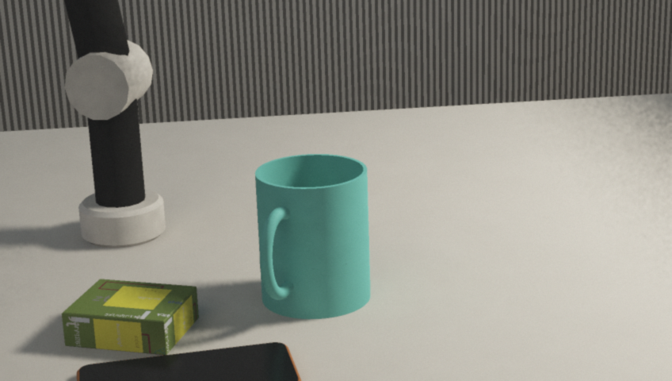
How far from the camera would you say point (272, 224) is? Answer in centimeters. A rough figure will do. ~99 centimetres
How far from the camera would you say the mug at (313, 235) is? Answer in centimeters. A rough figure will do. ~102 centimetres
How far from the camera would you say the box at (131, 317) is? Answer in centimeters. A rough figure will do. ~99 centimetres
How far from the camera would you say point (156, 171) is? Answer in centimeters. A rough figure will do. ~142 centimetres
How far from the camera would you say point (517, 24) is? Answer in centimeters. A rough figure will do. ~335 centimetres
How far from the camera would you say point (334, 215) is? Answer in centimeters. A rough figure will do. ~101 centimetres
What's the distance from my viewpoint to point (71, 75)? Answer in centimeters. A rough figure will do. ~116 centimetres
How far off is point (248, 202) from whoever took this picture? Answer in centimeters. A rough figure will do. ~131 centimetres
